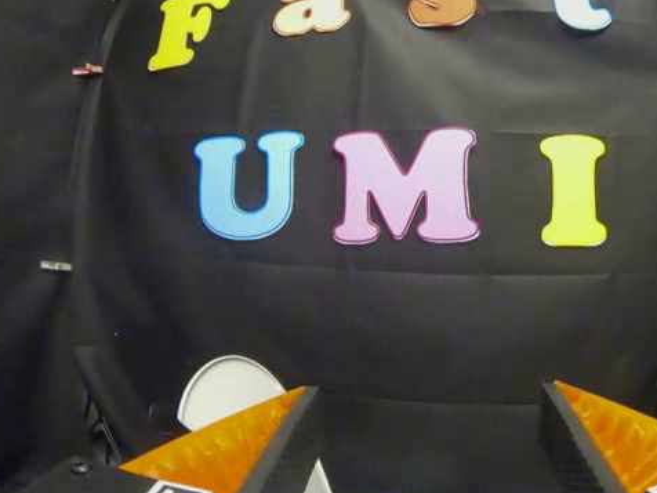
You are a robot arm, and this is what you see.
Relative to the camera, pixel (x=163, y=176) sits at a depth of 51.0 inches.
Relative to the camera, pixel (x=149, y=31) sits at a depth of 52.7 inches.
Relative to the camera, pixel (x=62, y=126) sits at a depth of 49.8 inches.
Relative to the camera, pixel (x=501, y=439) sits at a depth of 40.4 inches.
